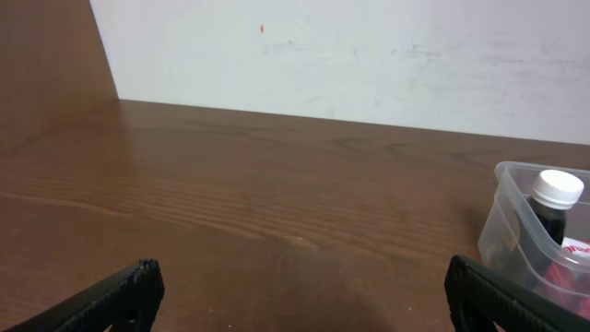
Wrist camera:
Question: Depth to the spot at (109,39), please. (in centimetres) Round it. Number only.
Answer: 63

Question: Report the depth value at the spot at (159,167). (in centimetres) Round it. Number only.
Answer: 46

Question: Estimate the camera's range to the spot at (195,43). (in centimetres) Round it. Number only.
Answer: 60

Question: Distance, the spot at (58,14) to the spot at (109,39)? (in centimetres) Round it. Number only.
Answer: 10

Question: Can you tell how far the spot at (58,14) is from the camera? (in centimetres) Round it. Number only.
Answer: 54

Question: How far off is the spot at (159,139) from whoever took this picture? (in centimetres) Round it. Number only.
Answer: 53

